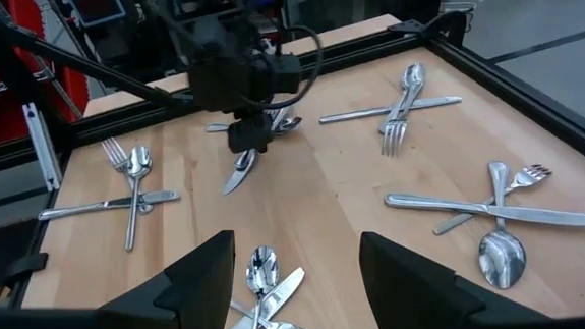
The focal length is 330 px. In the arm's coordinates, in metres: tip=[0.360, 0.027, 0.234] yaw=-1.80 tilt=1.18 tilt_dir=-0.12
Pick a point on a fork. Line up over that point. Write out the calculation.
Fork: pixel (536, 172)
Going straight down, the gripper lands: below the picture
Offset right in the picture: about 0.255 m
Offset up in the picture: about 0.224 m
Picture right, in the arm's axes = (cos(yaw), sin(yaw)) = (cos(-1.80), sin(-1.80)) = (-0.227, -0.974)
Picture up, in the arm's axes = (-sin(yaw), cos(yaw)) = (0.974, -0.227)
Move = offset right * picture right + offset up * picture up = 0.255 * (-0.227, -0.974) + 0.224 * (0.974, -0.227) = (0.160, -0.299) m
New position = tip + move = (0.360, 0.027) + (0.160, -0.299) = (0.520, -0.272) m
Length of the move = sqrt(0.160^2 + (-0.299)^2) = 0.339 m
Lined up before the move (within 0.02 m)? 0.339 >= 0.02, so no
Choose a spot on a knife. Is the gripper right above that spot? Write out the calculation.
Knife: pixel (277, 298)
Going straight down, the gripper lands: below the picture
Offset right in the picture: about -0.059 m
Offset up in the picture: about 0.097 m
Picture right, in the arm's axes = (cos(yaw), sin(yaw)) = (cos(-1.80), sin(-1.80)) = (-0.227, -0.974)
Picture up, in the arm's axes = (-sin(yaw), cos(yaw)) = (0.974, -0.227)
Move = offset right * picture right + offset up * picture up = -0.059 * (-0.227, -0.974) + 0.097 * (0.974, -0.227) = (0.108, 0.035) m
New position = tip + move = (0.360, 0.027) + (0.108, 0.035) = (0.468, 0.062) m
Length of the move = sqrt(0.108^2 + 0.035^2) = 0.114 m
Lined up (within 0.02 m)? 0.114 >= 0.02, so no
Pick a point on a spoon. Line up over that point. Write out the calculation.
Spoon: pixel (503, 256)
Going straight down, the gripper lands: below the picture
Offset right in the picture: about 0.167 m
Offset up in the picture: about 0.117 m
Picture right, in the arm's axes = (cos(yaw), sin(yaw)) = (cos(-1.80), sin(-1.80)) = (-0.227, -0.974)
Picture up, in the arm's axes = (-sin(yaw), cos(yaw)) = (0.974, -0.227)
Move = offset right * picture right + offset up * picture up = 0.167 * (-0.227, -0.974) + 0.117 * (0.974, -0.227) = (0.076, -0.189) m
New position = tip + move = (0.360, 0.027) + (0.076, -0.189) = (0.436, -0.162) m
Length of the move = sqrt(0.076^2 + (-0.189)^2) = 0.204 m
Lined up before the move (within 0.02 m)? 0.204 >= 0.02, so no
